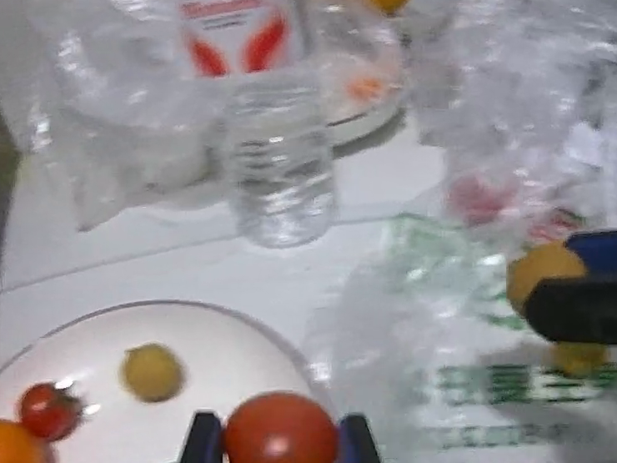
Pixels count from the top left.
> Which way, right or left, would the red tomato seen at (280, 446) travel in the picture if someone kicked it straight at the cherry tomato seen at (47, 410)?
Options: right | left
left
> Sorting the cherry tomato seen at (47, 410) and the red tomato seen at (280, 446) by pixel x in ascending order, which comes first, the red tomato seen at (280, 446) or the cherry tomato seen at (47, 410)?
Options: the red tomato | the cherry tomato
the cherry tomato
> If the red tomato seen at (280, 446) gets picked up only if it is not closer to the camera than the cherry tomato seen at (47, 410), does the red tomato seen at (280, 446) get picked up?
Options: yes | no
no
